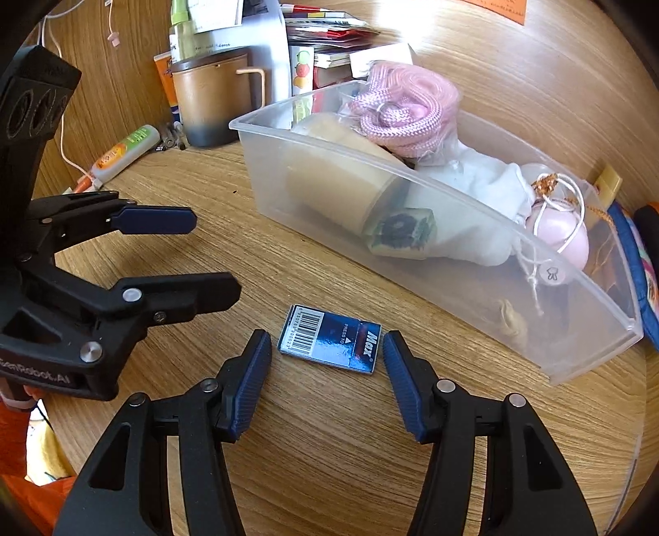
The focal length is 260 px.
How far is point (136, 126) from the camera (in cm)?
26.1
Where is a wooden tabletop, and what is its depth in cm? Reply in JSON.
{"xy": [330, 433], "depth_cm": 10.0}
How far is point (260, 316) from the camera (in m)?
0.14
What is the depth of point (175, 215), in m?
0.14
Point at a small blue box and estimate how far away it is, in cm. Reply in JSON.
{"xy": [330, 339], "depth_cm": 12.1}
